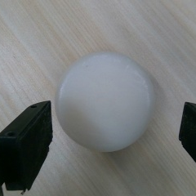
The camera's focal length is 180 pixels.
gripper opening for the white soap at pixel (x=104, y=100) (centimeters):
6
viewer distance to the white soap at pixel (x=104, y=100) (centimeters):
11
